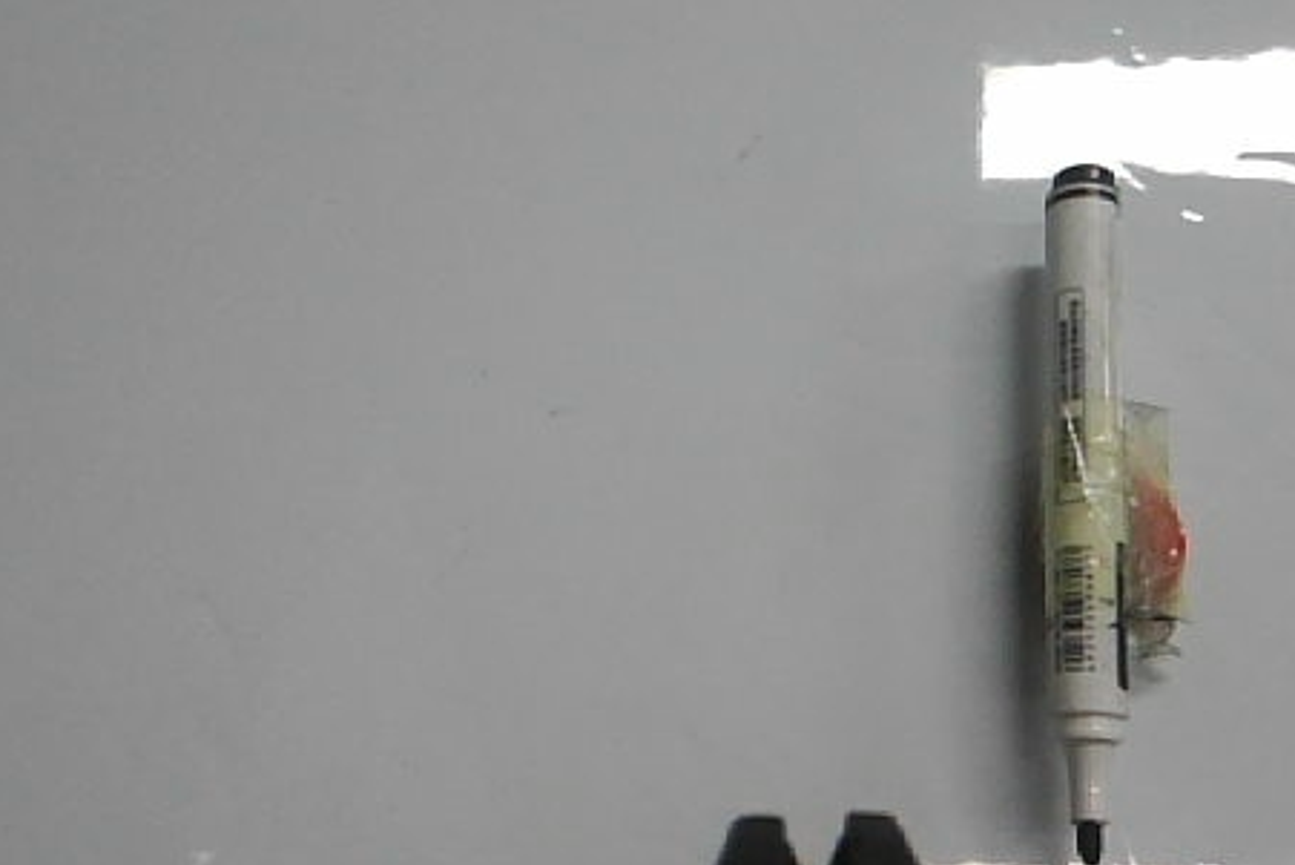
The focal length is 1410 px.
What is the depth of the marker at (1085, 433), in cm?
28.2
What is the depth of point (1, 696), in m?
0.283
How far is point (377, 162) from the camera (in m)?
0.318
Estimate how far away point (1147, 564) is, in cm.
27.9
